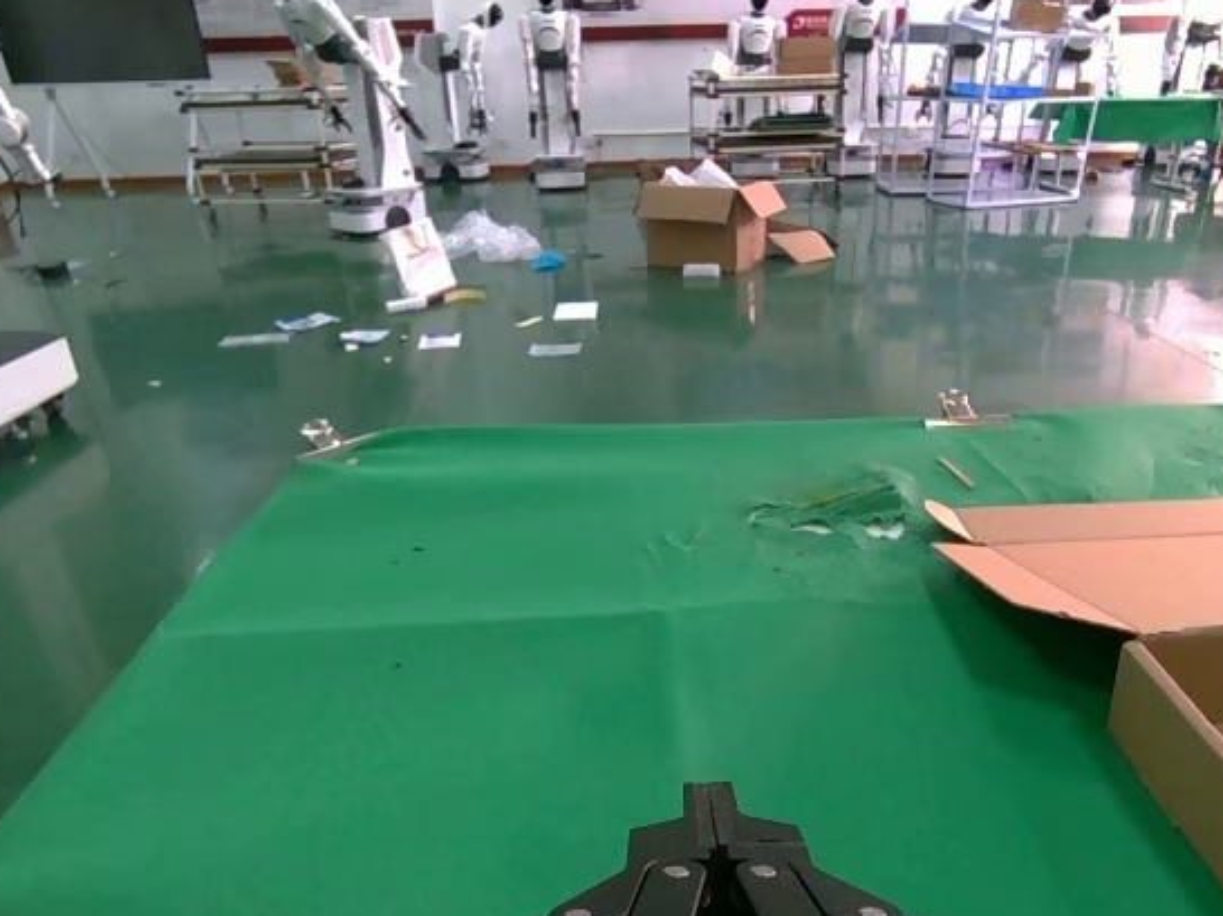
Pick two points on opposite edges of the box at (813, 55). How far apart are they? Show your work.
Actual size ≈ 30.9 cm
Edge pixels: (780, 55), (836, 55)
Size in pixels = 836 - 780 = 56 px
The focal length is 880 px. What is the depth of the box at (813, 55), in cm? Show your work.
Distance from the camera = focal length · actual size / size in pixels = 880 · 30.9 / 56 = 485.6 cm
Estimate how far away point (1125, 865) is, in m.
0.365
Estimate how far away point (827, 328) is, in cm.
329.5
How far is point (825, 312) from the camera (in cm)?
343.6
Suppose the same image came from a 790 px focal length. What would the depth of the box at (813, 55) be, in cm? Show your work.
Distance from the camera = focal length · actual size / size in pixels = 790 · 30.9 / 56 = 435.9 cm
